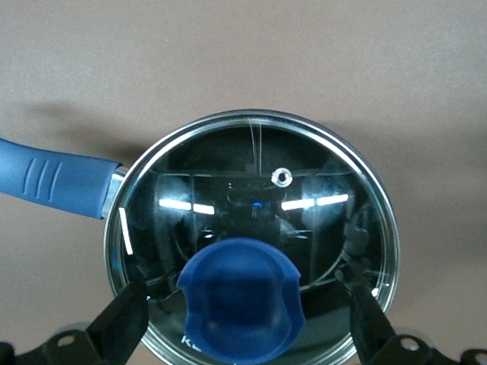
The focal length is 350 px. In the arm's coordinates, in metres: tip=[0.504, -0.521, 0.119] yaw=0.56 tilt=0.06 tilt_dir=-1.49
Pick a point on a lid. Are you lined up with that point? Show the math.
Lid: pixel (267, 177)
Spot straight below the gripper: (249, 305)
Error right in the picture ~ 0.008 m
Error up in the picture ~ 0.054 m
Picture right, in the arm's axes = (cos(yaw), sin(yaw)) = (cos(0.56), sin(0.56)) = (0.847, 0.531)
Picture up, in the arm's axes = (-sin(yaw), cos(yaw)) = (-0.531, 0.847)
Move = error right * picture right + error up * picture up = 0.008 * (0.847, 0.531) + 0.054 * (-0.531, 0.847) = (-0.022, 0.050) m
Goal = tip + move = (0.504, -0.521) + (-0.022, 0.050) = (0.482, -0.471) m
Length of the move = sqrt((-0.022)**2 + 0.050**2) = 0.055 m
Lined up (within 0.02 m)? 0.055 >= 0.02, so no
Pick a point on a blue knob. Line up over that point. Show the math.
Blue knob: pixel (239, 282)
Spot straight below the gripper: (249, 305)
Error right in the picture ~ -0.004 m
Error up in the picture ~ 0.012 m
Picture right, in the arm's axes = (cos(yaw), sin(yaw)) = (cos(0.56), sin(0.56)) = (0.847, 0.531)
Picture up, in the arm's axes = (-sin(yaw), cos(yaw)) = (-0.531, 0.847)
Move = error right * picture right + error up * picture up = -0.004 * (0.847, 0.531) + 0.012 * (-0.531, 0.847) = (-0.010, 0.008) m
Goal = tip + move = (0.504, -0.521) + (-0.010, 0.008) = (0.494, -0.513) m
Length of the move = sqrt((-0.010)**2 + 0.008**2) = 0.013 m
Lined up already (within 0.02 m)? 0.013 < 0.02, so yes
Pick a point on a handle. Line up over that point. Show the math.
Handle: pixel (70, 183)
Spot straight below the gripper: (249, 305)
Error right in the picture ~ -0.107 m
Error up in the picture ~ 0.053 m
Picture right, in the arm's axes = (cos(yaw), sin(yaw)) = (cos(0.56), sin(0.56)) = (0.847, 0.531)
Picture up, in the arm's axes = (-sin(yaw), cos(yaw)) = (-0.531, 0.847)
Move = error right * picture right + error up * picture up = -0.107 * (0.847, 0.531) + 0.053 * (-0.531, 0.847) = (-0.119, -0.012) m
Goal = tip + move = (0.504, -0.521) + (-0.119, -0.012) = (0.385, -0.533) m
Length of the move = sqrt((-0.119)**2 + (-0.012)**2) = 0.120 m
Lined up already (within 0.02 m)? 0.120 >= 0.02, so no
